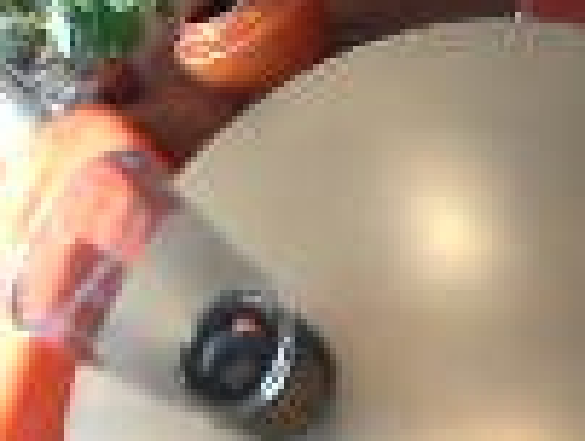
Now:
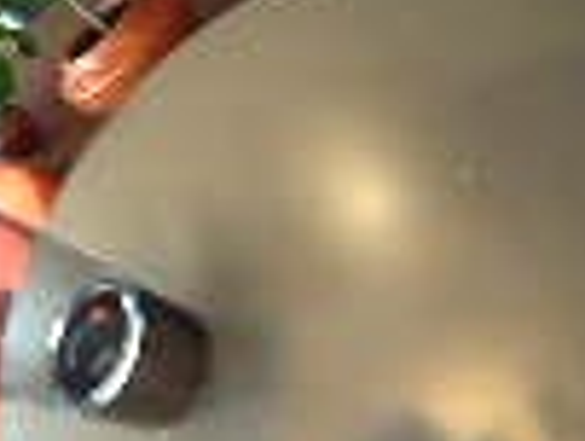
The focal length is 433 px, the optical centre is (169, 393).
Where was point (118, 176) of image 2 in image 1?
[257, 171]
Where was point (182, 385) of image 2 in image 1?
[305, 414]
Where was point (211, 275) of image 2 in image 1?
[342, 309]
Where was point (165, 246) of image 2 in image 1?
[302, 261]
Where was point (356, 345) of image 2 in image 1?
[480, 422]
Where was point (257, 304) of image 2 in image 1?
[392, 352]
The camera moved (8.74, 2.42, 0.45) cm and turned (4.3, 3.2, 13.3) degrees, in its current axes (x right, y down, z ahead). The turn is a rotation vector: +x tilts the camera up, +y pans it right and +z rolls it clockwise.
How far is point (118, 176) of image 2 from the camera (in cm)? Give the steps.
In image 1: (257, 171)
Lens distortion: too large to triangulate
Depth: about 53.4 cm
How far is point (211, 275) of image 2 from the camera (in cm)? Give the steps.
In image 1: (342, 309)
Lens distortion: too large to triangulate
Depth: about 39.1 cm
